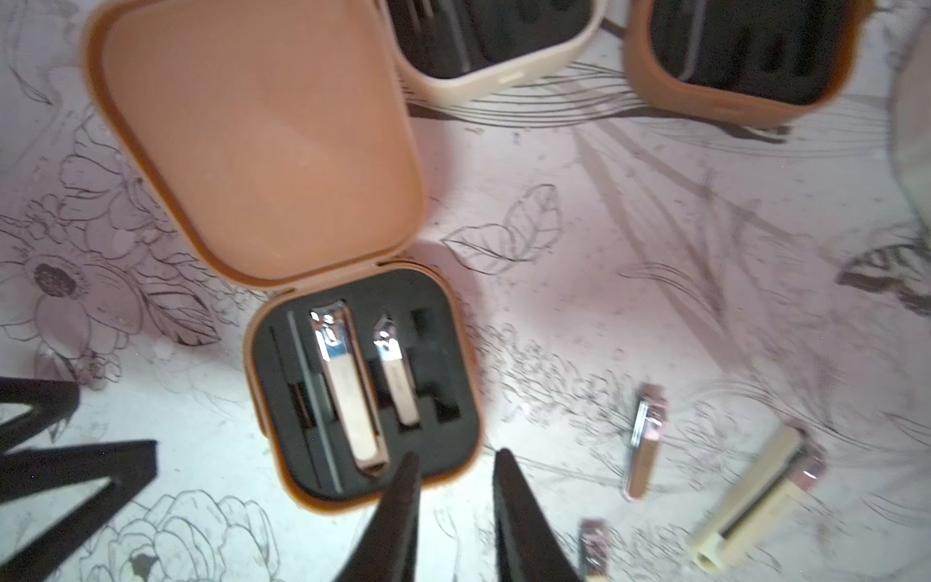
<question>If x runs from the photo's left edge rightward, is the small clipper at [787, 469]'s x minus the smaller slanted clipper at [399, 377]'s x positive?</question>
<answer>yes</answer>
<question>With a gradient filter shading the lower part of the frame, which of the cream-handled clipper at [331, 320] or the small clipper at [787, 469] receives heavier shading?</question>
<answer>the small clipper</answer>
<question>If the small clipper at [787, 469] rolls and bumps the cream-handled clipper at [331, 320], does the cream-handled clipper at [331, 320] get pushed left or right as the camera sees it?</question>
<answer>left</answer>
